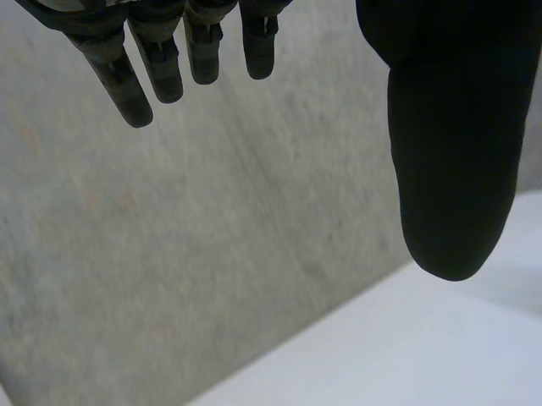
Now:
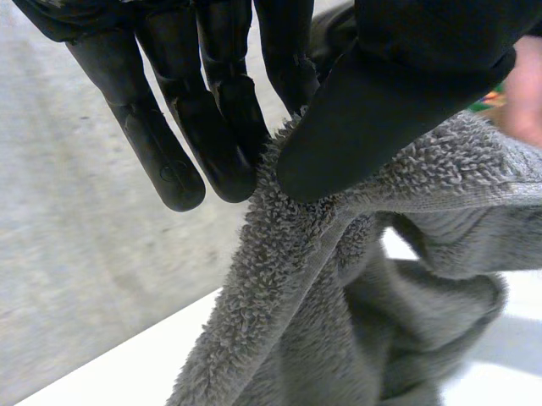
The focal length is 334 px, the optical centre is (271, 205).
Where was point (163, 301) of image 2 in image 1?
[344, 287]
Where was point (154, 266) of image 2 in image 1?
[334, 256]
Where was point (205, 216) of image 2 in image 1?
[373, 208]
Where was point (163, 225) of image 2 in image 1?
[339, 218]
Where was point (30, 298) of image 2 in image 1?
[245, 285]
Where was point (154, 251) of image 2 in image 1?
[333, 243]
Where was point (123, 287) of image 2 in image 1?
[311, 275]
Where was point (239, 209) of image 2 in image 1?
hidden
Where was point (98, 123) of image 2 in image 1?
[279, 133]
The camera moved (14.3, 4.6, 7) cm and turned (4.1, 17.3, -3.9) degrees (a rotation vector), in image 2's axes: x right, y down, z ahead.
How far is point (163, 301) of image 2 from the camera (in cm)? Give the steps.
In image 1: (344, 287)
Lens distortion: small
Corrected for the turn = (344, 287) rotated by (-4.1, -17.3, 3.9) degrees = (236, 313)
Parallax in x = 236 - 163 = 73 px
Pixels from centre = 236 - 271 = -35 px
Depth = (focal length · move right - pixels from centre · move ahead) / parallax = (334 · 14.3 - (-35) · 7) / 73 = (4776.2 - (-245)) / 73 = 5021.2 / 73 = 68.8 cm
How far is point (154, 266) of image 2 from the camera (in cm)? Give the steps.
In image 1: (334, 256)
Lens distortion: small
Corrected for the turn = (334, 256) rotated by (-4.1, -17.3, 3.9) degrees = (228, 281)
Parallax in x = 228 - 154 = 74 px
Pixels from centre = 228 - 271 = -43 px
Depth = (focal length · move right - pixels from centre · move ahead) / parallax = (334 · 14.3 - (-43) · 7) / 74 = (4776.2 - (-301)) / 74 = 5077.2 / 74 = 68.6 cm
